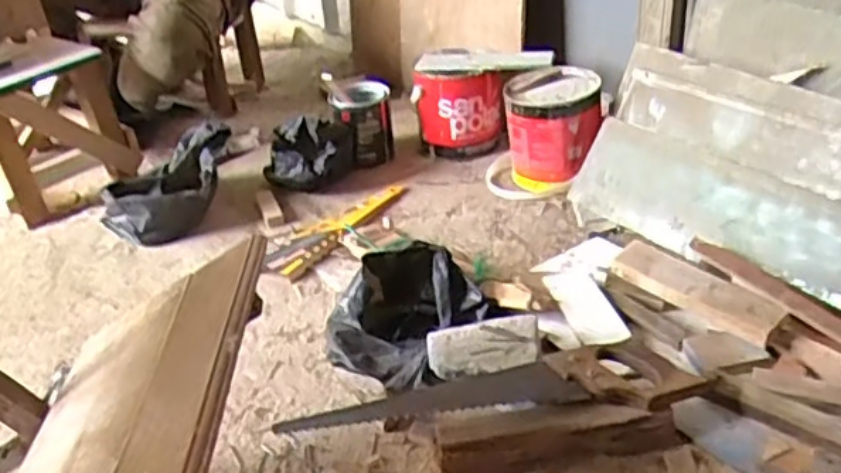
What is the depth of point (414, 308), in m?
0.937
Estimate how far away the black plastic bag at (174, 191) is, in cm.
132.2
